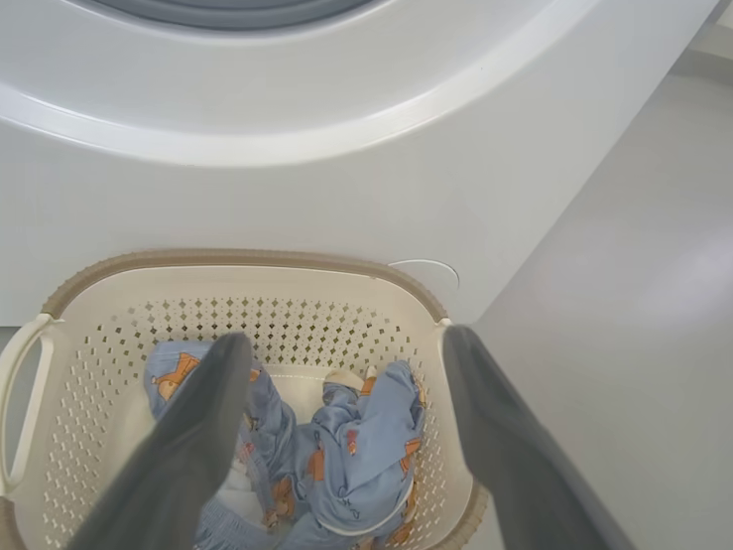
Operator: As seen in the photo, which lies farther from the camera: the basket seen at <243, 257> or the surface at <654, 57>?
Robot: the basket seen at <243, 257>
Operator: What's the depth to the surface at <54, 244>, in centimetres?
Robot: ~34.7 centimetres
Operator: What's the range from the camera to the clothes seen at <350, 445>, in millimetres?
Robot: ~341 millimetres
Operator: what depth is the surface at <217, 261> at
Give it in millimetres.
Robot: ~378 millimetres
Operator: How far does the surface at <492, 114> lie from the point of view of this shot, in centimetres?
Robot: ~32.1 centimetres
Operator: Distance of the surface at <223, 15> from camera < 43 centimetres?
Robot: yes
